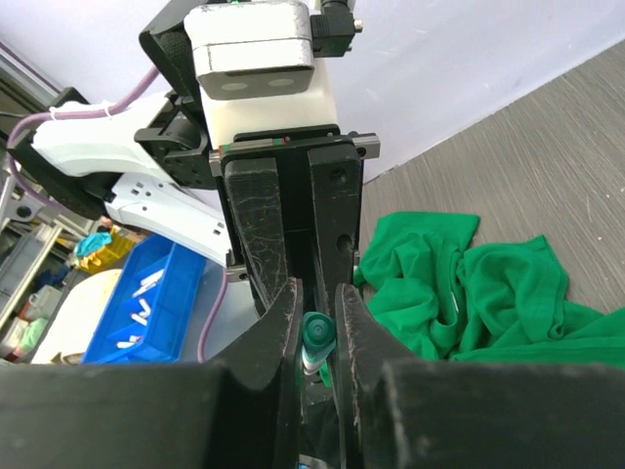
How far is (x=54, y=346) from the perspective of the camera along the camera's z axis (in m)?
1.075

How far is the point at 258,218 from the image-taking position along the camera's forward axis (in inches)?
7.33

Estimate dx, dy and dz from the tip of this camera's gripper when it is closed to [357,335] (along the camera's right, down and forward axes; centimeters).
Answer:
(0.7, 0.2, -5.7)

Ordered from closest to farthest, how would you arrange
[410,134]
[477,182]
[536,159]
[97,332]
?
[536,159]
[477,182]
[410,134]
[97,332]

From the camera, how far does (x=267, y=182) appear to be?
18.0 centimetres

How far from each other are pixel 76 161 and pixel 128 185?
0.066 metres

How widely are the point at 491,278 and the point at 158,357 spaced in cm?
58.2

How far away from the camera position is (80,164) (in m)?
0.429

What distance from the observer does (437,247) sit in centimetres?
52.3

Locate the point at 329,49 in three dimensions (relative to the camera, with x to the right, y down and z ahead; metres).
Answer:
(0.007, -0.071, 0.163)

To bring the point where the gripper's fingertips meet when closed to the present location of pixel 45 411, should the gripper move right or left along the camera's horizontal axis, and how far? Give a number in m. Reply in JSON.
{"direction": "left", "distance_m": 0.023}

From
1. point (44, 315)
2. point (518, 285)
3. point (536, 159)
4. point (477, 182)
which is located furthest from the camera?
point (44, 315)

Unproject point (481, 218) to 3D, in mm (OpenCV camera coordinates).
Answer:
(218, -21, 534)

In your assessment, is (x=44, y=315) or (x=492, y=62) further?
(x=44, y=315)

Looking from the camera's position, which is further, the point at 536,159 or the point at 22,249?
the point at 22,249

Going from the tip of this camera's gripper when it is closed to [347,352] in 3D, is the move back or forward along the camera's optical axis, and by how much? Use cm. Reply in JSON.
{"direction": "back", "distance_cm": 5.9}

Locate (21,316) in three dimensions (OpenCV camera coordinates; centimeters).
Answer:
(-233.2, 65.6, 344.5)

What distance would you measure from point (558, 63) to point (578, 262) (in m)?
0.375

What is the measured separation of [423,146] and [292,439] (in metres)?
0.711

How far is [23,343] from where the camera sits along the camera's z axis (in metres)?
3.295

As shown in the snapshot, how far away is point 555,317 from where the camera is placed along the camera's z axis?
365 millimetres

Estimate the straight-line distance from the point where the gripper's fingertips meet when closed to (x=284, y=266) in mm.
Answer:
46

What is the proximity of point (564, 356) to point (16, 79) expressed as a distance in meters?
0.822

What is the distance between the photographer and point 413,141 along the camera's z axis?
0.739m

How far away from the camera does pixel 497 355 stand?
1.235 ft

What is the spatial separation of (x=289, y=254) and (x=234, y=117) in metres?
0.069

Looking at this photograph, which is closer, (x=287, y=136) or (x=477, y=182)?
(x=287, y=136)
